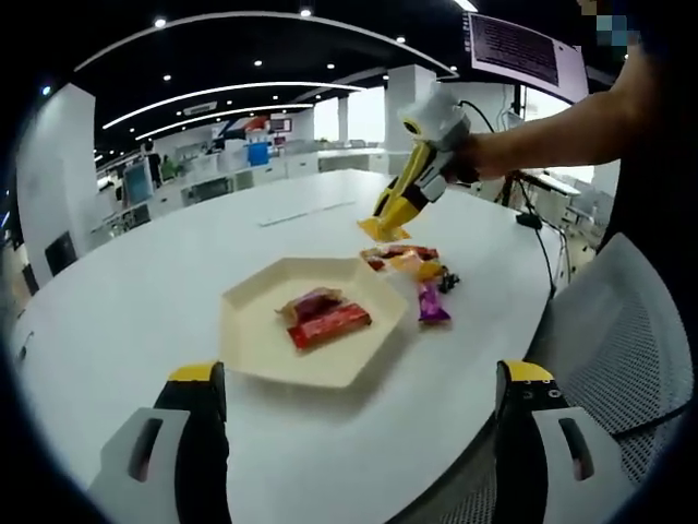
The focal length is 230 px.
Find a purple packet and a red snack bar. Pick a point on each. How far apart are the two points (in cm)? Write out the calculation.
Purple packet: pixel (432, 313), depth ~ 25.5 cm
Red snack bar: pixel (350, 317), depth ~ 24.7 cm
Gap in the image plane ~ 9.4 cm
Depth gap = 25.5 - 24.7 = 0.8 cm
Distance = sqrt(gap in the image plane**2 + depth gap**2) = sqrt(9.4**2 + 0.8**2) = 9.4 cm
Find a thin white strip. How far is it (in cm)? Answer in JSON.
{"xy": [285, 106], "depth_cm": 551.7}
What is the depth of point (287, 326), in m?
0.250
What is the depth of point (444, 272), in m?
0.340
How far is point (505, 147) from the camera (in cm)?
21.8
